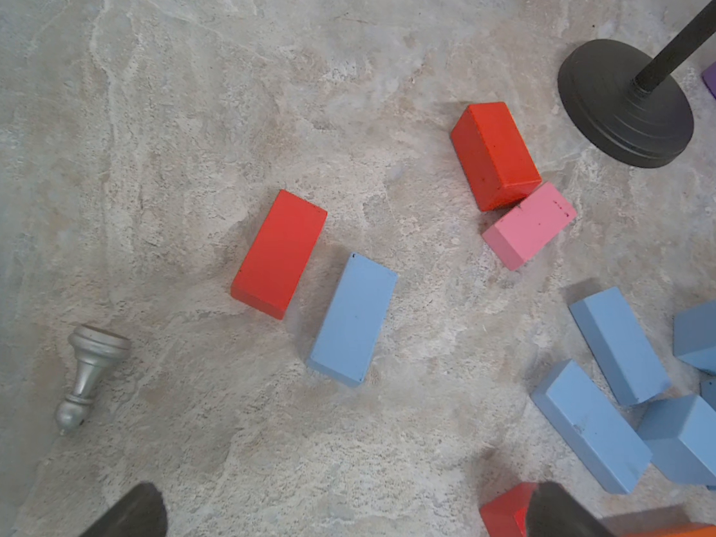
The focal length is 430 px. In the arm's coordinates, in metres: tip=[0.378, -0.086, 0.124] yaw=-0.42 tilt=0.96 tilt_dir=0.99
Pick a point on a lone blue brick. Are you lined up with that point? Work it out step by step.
Lone blue brick: pixel (353, 328)
Going straight down, the gripper lands at: (291, 490)
Gap right in the picture ≈ 0.023 m
Gap up in the picture ≈ 0.065 m
Picture right, in the arm's axes = (cos(yaw), sin(yaw)) = (cos(-0.42), sin(-0.42)) = (0.913, -0.408)
Picture up, in the arm's axes = (-sin(yaw), cos(yaw)) = (0.408, 0.913)
Move = gap right * picture right + gap up * picture up = 0.023 * (0.913, -0.408) + 0.065 * (0.408, 0.913) = (0.048, 0.050) m
New position = tip + move = (0.378, -0.086) + (0.048, 0.050) = (0.426, -0.036) m
Length of the move = sqrt(0.048^2 + 0.050^2) = 0.069 m
Lined up (within 0.02 m)? 0.069 >= 0.02, so no
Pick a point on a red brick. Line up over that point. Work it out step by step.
Red brick: pixel (281, 254)
Going straight down, the gripper lands at: (291, 490)
Gap right in the picture ≈ -0.013 m
Gap up in the picture ≈ 0.098 m
Picture right, in the arm's axes = (cos(yaw), sin(yaw)) = (cos(-0.42), sin(-0.42)) = (0.913, -0.408)
Picture up, in the arm's axes = (-sin(yaw), cos(yaw)) = (0.408, 0.913)
Move = gap right * picture right + gap up * picture up = -0.013 * (0.913, -0.408) + 0.098 * (0.408, 0.913) = (0.028, 0.095) m
New position = tip + move = (0.378, -0.086) + (0.028, 0.095) = (0.406, 0.009) m
Length of the move = sqrt(0.028^2 + 0.095^2) = 0.099 m
Lined up before moving (within 0.02 m)? 0.099 >= 0.02, so no
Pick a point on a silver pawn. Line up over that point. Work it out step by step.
Silver pawn: pixel (90, 374)
Going straight down, the gripper lands at: (291, 490)
Gap right in the picture ≈ -0.087 m
Gap up in the picture ≈ 0.040 m
Picture right, in the arm's axes = (cos(yaw), sin(yaw)) = (cos(-0.42), sin(-0.42)) = (0.913, -0.408)
Picture up, in the arm's axes = (-sin(yaw), cos(yaw)) = (0.408, 0.913)
Move = gap right * picture right + gap up * picture up = -0.087 * (0.913, -0.408) + 0.040 * (0.408, 0.913) = (-0.063, 0.072) m
New position = tip + move = (0.378, -0.086) + (-0.063, 0.072) = (0.315, -0.014) m
Length of the move = sqrt((-0.063)^2 + 0.072^2) = 0.096 m
Lined up before moving (within 0.02 m)? 0.096 >= 0.02, so no
